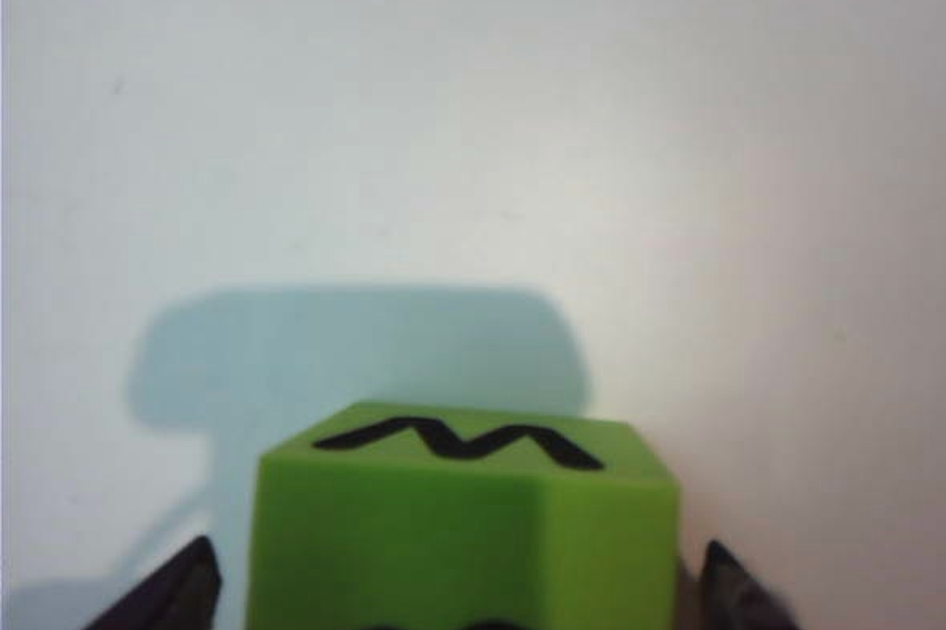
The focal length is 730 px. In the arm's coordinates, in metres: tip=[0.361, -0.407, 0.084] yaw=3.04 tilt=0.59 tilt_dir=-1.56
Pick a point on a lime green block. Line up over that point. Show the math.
Lime green block: pixel (379, 531)
Spot straight below the gripper: (455, 567)
Offset right in the picture ≈ -0.008 m
Offset up in the picture ≈ 0.006 m
Picture right, in the arm's axes = (cos(yaw), sin(yaw)) = (cos(3.04), sin(3.04)) = (-0.995, 0.101)
Picture up, in the arm's axes = (-sin(yaw), cos(yaw)) = (-0.101, -0.995)
Move = offset right × picture right + offset up × picture up = -0.008 × (-0.995, 0.101) + 0.006 × (-0.101, -0.995) = (0.007, -0.007) m
Goal = tip + move = (0.361, -0.407) + (0.007, -0.007) = (0.368, -0.414) m
Length of the move = √(0.007² + (-0.007)²) = 0.010 m
Lined up to begin with (within 0.02 m)? 0.010 < 0.02, so yes
